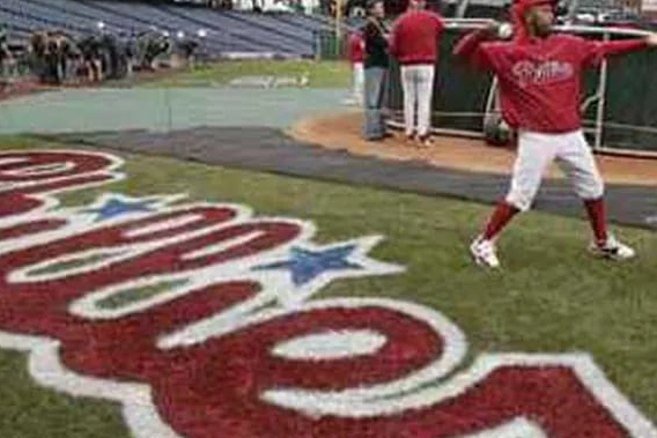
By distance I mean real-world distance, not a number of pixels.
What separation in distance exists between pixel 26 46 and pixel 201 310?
26.0 meters

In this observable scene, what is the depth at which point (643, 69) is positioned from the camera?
38.0 ft

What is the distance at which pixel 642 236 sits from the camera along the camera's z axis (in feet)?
23.9

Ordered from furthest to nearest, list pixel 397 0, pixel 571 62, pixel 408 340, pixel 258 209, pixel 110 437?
pixel 397 0 > pixel 258 209 > pixel 571 62 > pixel 408 340 > pixel 110 437

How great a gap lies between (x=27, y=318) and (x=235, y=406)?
174 centimetres

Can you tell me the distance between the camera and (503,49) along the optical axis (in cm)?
643

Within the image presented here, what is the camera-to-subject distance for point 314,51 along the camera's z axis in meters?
48.7

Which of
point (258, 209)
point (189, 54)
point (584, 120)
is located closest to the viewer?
point (258, 209)

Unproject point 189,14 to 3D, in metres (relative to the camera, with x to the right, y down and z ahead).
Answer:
(-6.88, -10.11, 50.53)

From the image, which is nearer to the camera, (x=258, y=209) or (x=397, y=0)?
(x=258, y=209)

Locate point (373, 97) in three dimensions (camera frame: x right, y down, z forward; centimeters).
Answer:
(56, -154, 1297)

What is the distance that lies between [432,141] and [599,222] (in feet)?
21.0

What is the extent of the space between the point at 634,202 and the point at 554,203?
73 cm

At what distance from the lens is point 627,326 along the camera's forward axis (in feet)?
17.2

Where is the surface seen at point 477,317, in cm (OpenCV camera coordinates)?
(78, 52, 539)

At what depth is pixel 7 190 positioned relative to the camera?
920 centimetres

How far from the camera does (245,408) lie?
425cm

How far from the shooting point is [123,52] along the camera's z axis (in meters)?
32.5

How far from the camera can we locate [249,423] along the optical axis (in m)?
4.10

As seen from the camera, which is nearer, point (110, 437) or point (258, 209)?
point (110, 437)

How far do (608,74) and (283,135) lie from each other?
4281mm

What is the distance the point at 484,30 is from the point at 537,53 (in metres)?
0.38

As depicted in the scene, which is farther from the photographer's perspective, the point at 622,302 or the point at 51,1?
the point at 51,1
